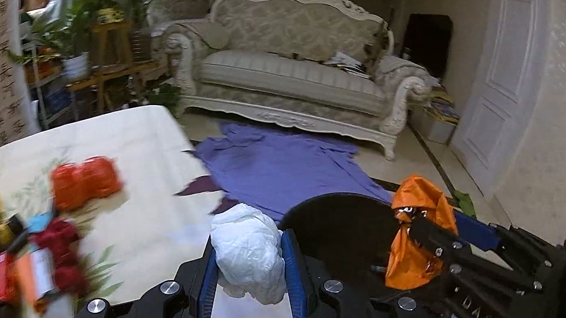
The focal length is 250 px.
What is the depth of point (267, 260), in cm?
10.0
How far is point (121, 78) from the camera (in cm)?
122.2
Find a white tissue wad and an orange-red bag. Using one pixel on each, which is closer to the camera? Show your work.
White tissue wad: pixel (246, 238), depth: about 10.7 cm
Orange-red bag: pixel (412, 265), depth: about 14.6 cm
Depths: 10.7 < 14.6
Closer: white tissue wad
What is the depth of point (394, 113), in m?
1.41
